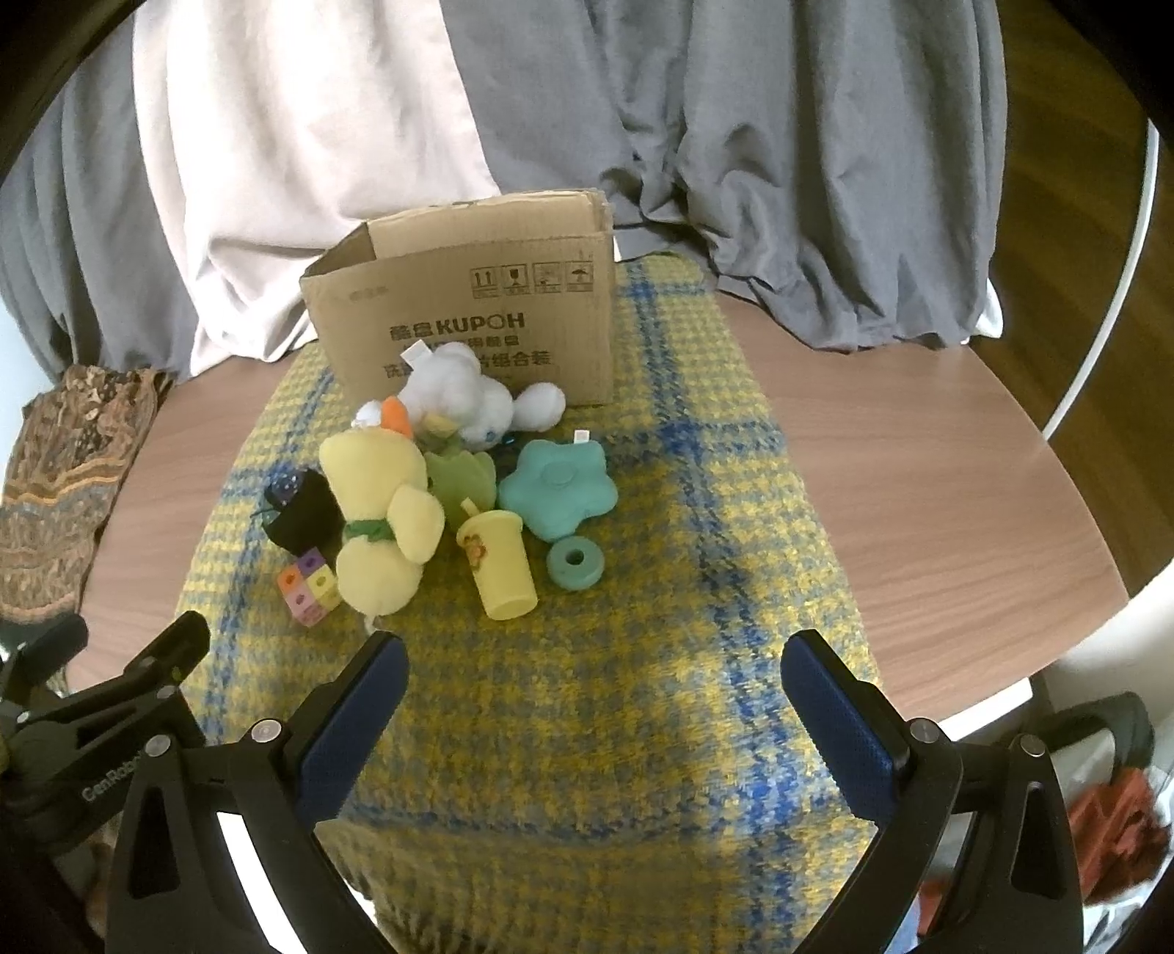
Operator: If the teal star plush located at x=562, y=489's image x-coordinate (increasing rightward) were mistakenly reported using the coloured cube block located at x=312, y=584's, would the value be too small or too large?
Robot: too small
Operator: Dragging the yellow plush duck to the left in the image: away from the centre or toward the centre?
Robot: away from the centre
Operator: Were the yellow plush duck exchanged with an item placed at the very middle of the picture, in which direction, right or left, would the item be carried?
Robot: left
